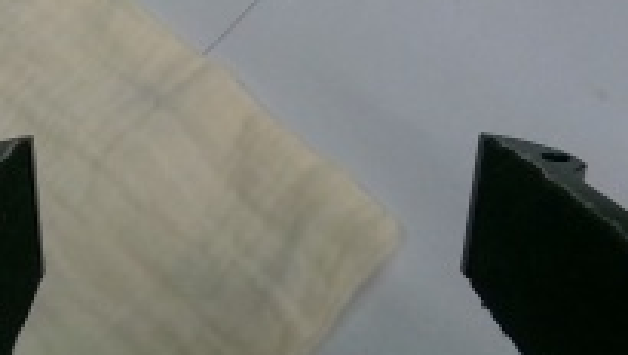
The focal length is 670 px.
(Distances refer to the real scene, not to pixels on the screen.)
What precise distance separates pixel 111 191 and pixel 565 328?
0.11 meters

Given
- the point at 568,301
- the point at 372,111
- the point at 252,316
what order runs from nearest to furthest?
1. the point at 568,301
2. the point at 252,316
3. the point at 372,111

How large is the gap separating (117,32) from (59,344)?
3.50 inches

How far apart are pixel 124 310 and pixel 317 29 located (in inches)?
3.51

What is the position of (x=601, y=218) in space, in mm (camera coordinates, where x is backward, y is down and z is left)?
(-83, 5, -32)

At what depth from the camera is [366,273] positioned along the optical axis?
15.0 cm

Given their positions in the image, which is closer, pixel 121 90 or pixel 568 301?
pixel 568 301

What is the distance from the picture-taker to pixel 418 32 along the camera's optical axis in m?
0.18

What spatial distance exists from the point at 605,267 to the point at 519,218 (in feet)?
0.06

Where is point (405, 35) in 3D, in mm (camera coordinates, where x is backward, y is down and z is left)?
(-179, -37, -23)

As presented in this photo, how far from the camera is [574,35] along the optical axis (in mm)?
177

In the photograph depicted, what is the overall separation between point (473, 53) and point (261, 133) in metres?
0.06

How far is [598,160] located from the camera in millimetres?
161

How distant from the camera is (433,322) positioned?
0.477 ft

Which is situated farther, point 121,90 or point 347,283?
point 121,90

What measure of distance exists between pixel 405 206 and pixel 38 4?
0.12m

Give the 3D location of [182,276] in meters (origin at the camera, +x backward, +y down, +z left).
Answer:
(-0.151, 0.023, 0.030)

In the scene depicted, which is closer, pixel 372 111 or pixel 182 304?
pixel 182 304

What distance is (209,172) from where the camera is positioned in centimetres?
16.2

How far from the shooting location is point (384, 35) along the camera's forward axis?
17.9cm

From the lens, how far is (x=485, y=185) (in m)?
0.10

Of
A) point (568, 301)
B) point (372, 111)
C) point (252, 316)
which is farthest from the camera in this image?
point (372, 111)

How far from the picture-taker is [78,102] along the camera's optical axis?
17.3 cm
